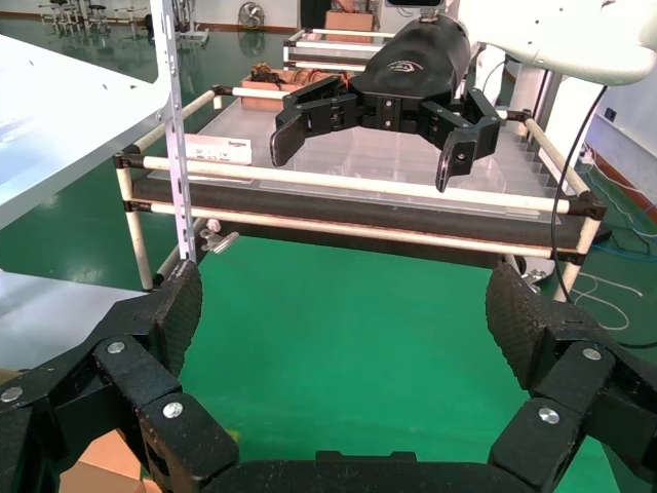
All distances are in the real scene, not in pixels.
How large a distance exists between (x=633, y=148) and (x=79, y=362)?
3453 millimetres

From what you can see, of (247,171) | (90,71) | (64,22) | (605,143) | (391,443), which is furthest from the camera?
(64,22)

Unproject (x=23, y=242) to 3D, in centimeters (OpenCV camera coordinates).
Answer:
(-147.7, -1.7, 212.2)

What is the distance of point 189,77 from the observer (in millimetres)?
3751

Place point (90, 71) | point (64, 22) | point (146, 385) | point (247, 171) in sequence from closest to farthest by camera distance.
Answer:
point (146, 385), point (90, 71), point (247, 171), point (64, 22)

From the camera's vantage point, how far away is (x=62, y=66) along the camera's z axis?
62.7cm

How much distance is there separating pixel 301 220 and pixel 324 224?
0.058 m

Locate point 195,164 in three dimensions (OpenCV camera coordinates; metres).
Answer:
(-0.317, -0.194, 1.062)

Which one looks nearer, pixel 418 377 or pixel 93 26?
pixel 418 377

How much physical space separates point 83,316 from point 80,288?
9.2cm

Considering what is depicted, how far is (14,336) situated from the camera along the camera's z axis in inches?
30.16

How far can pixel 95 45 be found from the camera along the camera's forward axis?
4585 mm

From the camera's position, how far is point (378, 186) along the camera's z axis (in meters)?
0.984

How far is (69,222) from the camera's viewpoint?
7.509 ft

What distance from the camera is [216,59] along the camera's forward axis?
14.256 ft

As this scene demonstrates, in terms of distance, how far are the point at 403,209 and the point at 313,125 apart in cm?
71.5

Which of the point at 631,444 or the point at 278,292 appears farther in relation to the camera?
the point at 278,292

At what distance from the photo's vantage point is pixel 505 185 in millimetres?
1085

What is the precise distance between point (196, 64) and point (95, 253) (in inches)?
106.02

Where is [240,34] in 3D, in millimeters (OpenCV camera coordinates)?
(-1074, -2589, 5448)

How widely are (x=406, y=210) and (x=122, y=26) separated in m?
5.738

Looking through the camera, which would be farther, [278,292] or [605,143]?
[605,143]

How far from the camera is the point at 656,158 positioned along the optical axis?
2614mm
